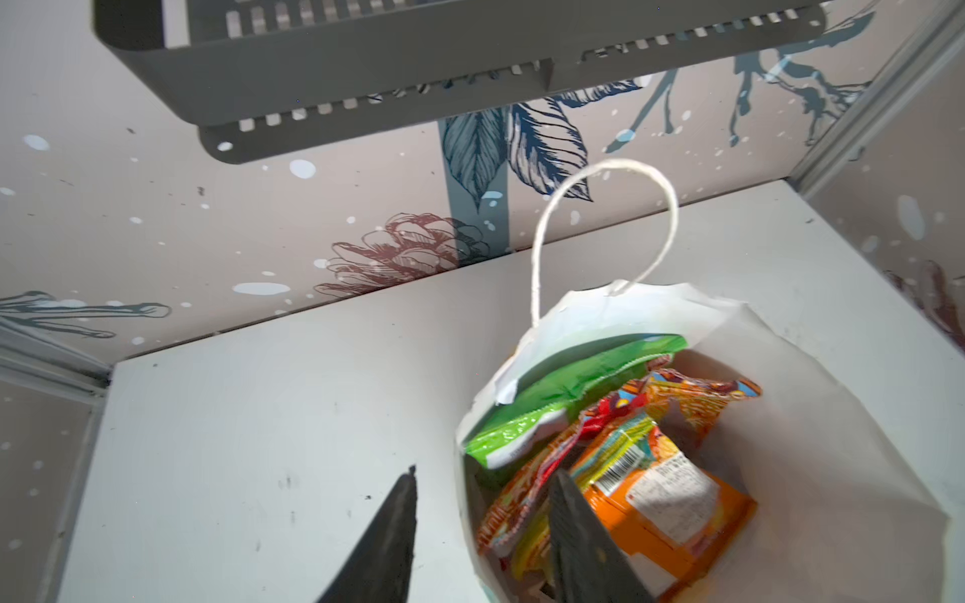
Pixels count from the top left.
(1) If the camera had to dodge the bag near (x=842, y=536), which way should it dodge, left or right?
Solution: Left
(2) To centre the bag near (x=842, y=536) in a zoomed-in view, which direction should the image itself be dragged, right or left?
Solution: Left
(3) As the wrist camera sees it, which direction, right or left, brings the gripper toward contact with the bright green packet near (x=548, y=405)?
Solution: Right
